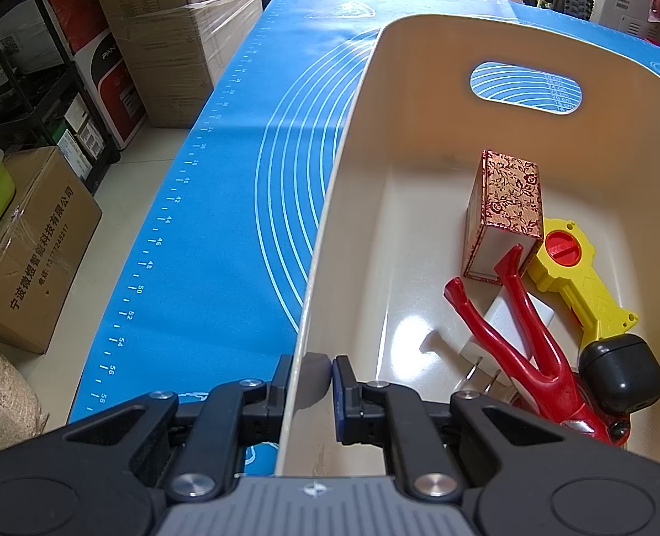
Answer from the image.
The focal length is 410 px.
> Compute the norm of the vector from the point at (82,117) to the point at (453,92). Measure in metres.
0.980 m
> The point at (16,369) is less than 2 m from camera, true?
yes
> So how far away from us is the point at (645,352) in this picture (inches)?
6.8 in
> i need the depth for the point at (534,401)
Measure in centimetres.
18.0 cm
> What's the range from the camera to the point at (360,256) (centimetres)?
20.5 cm
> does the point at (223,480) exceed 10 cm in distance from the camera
no
